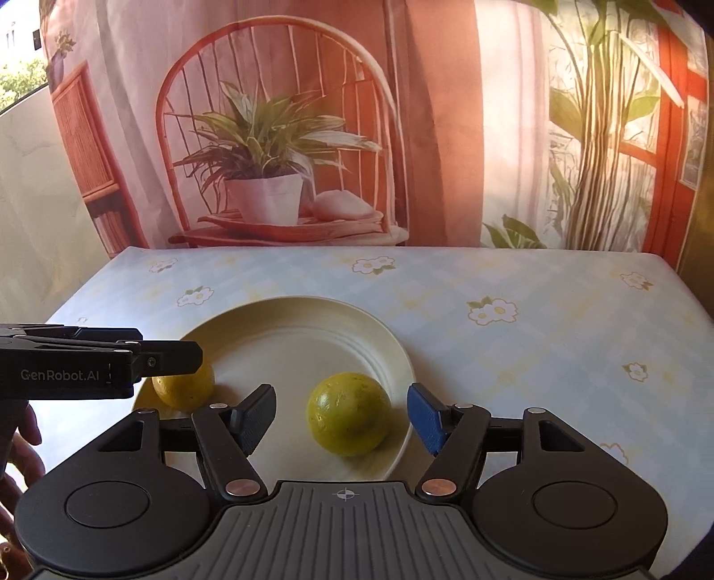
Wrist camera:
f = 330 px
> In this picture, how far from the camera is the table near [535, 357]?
Approximately 8.5 in
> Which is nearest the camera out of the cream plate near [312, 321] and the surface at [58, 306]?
The cream plate near [312, 321]
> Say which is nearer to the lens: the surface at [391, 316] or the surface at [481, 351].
The surface at [481, 351]
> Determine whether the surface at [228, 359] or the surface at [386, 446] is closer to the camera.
The surface at [386, 446]
